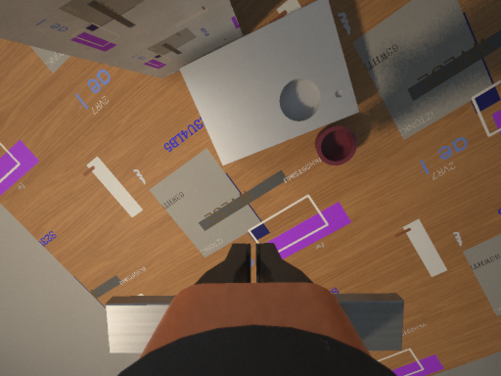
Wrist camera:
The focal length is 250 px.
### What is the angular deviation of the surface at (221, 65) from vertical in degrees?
90°

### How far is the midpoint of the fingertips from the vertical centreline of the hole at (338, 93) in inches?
5 inches

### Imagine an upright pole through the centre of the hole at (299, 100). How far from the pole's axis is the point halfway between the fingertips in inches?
4 inches

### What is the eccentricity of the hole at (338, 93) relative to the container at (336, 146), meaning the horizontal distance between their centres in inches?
2 inches

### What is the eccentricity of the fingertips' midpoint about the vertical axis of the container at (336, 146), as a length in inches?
4 inches

